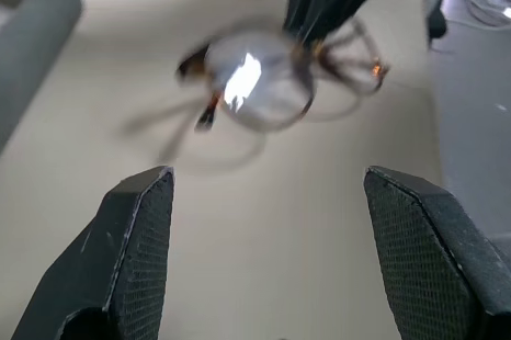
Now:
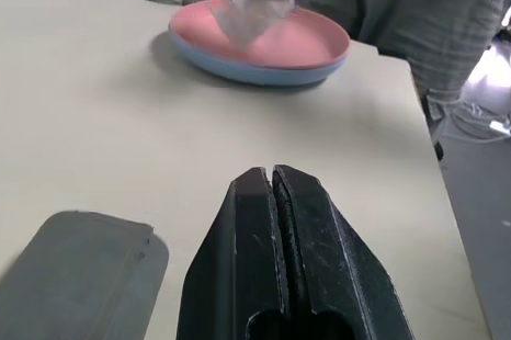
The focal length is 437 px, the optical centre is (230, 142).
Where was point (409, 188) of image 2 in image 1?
[390, 6]
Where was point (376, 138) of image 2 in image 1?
out of view
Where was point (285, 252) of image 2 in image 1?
on the gripper
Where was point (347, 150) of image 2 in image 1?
out of view
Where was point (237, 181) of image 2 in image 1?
on the gripper
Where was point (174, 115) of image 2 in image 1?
out of view
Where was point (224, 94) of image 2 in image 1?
out of view
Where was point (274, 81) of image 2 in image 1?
out of view
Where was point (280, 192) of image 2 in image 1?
on the gripper
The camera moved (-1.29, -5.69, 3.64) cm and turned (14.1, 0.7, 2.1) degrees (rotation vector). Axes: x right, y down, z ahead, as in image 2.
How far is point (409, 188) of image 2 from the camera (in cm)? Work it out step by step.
In image 1: (390, 6)
Lens distortion: small
Corrected for the turn = (390, 6) rotated by (-14.1, -0.7, -2.1) degrees = (374, 113)
Shift in y = 113 - 188 = -75 px
Pixels from centre = 113 - 142 = -29 px
Depth = (focal length * move down - pixels from centre * move ahead) / shift = (437 * (-5.69) - (-29) * 3.64) / (-75) = (-2486.53 - (-105.56)) / (-75) = -2380.97 / (-75) = 31.7 cm
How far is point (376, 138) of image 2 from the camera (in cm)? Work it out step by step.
In image 1: out of view, so can't triangulate
Depth by eye ~ 36.1 cm
